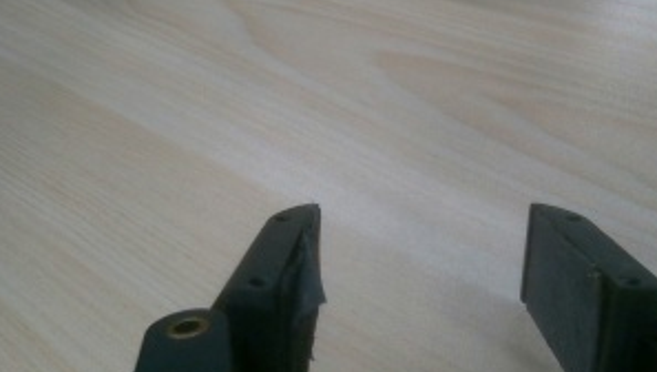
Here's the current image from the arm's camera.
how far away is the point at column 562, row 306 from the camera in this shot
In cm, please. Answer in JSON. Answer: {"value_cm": 8.0}
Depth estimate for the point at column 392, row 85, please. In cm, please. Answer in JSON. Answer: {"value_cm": 17.6}
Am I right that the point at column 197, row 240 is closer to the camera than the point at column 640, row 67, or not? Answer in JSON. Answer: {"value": false}
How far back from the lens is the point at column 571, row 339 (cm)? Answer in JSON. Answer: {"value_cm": 7.7}
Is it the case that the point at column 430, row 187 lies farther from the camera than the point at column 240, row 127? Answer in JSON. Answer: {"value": false}
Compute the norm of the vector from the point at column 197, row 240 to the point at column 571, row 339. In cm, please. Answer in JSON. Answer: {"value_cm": 13.0}
